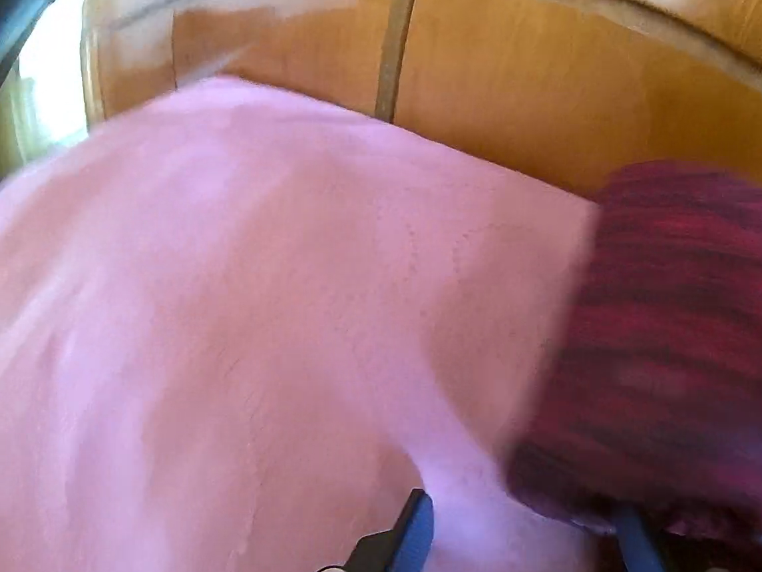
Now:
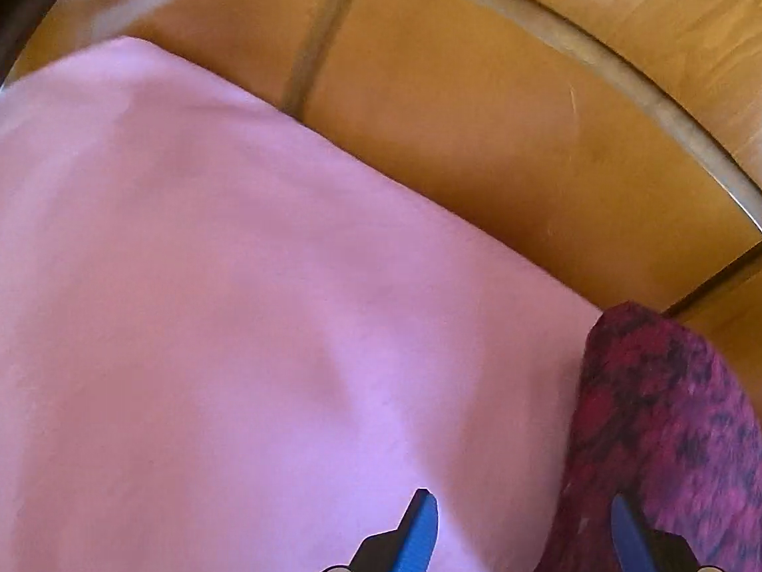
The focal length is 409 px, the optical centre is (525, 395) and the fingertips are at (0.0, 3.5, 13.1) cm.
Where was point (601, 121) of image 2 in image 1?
[663, 73]
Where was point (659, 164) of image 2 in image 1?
[727, 103]
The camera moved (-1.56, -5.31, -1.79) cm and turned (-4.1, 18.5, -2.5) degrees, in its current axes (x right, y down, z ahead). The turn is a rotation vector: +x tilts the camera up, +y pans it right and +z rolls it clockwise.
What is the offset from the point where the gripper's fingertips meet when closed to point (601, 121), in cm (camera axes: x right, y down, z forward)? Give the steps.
Match in image 1: (663, 73)
Lens distortion: too large to triangulate
Depth by eye ≈ 24.2 cm
Right of the camera ≈ 5.5 cm
Down from the camera ≈ -19.7 cm
Offset = (right, down, depth) − fingertips = (5.5, -19.7, 24.2) − (0.0, 3.5, 13.1) = (5.5, -23.2, 11.1) cm
Between the fingers? no
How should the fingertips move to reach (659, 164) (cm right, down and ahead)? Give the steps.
Match in image 1: (727, 103)
Lens distortion: too large to triangulate
Depth by eye ≈ 25.9 cm
Right of the camera ≈ 10.1 cm
Down from the camera ≈ -17.4 cm
Offset = (right, down, depth) − fingertips = (10.1, -17.4, 25.9) − (0.0, 3.5, 13.1) = (10.1, -20.9, 12.8) cm
Between the fingers? no
